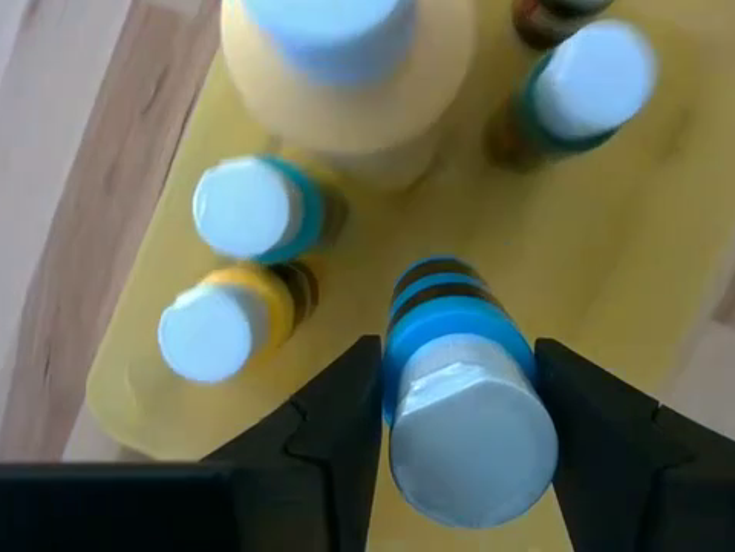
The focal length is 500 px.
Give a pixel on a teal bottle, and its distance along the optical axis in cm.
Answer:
[256,207], 13.5 cm

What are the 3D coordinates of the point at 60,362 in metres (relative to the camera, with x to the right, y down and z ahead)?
(-0.151, 0.043, 0.255)

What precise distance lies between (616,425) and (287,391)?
0.660ft

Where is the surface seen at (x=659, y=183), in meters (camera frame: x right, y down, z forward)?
(0.137, -0.043, 0.221)

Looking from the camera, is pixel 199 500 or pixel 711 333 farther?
pixel 711 333

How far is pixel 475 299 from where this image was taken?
0.344 feet

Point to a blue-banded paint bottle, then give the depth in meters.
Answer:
(469, 413), 0.074 meters

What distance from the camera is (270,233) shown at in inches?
5.37

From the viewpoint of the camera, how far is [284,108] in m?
0.11

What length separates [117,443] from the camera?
0.846 feet

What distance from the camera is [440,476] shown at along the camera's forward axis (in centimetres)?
7.6

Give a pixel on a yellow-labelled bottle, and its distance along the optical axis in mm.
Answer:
(219, 325), 140 mm

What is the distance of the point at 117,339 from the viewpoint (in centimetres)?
25.2

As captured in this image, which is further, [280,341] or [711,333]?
[711,333]

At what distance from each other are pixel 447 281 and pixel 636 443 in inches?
2.66

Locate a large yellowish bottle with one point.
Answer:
(348, 69)

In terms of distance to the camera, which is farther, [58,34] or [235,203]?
[58,34]

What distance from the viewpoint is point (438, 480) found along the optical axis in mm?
76

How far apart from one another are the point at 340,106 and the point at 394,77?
1.3cm

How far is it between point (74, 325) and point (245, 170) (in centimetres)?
16.9

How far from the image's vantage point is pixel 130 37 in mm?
235
